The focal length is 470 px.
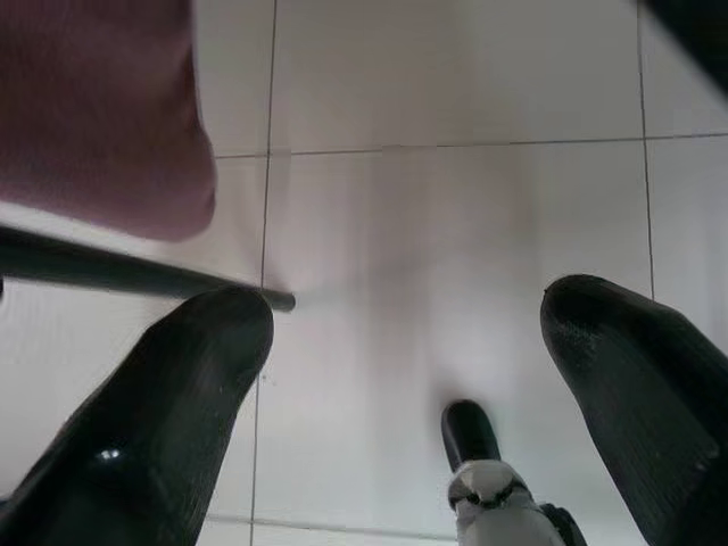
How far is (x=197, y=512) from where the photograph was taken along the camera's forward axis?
2.84 inches

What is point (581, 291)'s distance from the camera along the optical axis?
0.09 metres

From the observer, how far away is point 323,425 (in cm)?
71.4

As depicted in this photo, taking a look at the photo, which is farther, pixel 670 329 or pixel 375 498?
pixel 375 498

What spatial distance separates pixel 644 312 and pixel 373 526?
71.4 centimetres

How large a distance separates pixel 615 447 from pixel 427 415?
0.64 m

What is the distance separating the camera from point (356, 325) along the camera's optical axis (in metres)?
0.73

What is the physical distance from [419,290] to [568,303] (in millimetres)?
630

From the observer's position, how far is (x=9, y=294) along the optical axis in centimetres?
84.5

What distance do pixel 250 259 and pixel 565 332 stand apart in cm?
71.7

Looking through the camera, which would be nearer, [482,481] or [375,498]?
[482,481]

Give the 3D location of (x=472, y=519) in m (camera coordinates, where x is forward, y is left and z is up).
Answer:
(0.341, -0.076, -0.185)

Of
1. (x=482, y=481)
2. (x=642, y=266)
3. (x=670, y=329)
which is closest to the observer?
(x=670, y=329)

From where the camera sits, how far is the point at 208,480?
76 millimetres

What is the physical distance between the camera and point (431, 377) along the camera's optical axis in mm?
696

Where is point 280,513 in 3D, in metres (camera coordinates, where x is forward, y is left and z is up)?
(0.707, 0.138, -0.375)

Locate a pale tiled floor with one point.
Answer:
(454, 205)

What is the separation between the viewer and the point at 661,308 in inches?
2.97
